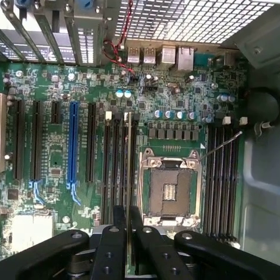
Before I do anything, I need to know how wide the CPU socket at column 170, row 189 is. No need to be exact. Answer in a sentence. The width of the CPU socket at column 170, row 189 is 8 cm.
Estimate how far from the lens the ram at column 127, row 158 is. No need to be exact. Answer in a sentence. In this image, the depth of the ram at column 127, row 158 is roughly 27 cm.
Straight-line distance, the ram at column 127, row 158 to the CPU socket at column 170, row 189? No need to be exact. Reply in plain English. Straight-line distance, the ram at column 127, row 158 to the CPU socket at column 170, row 189: 6 cm.
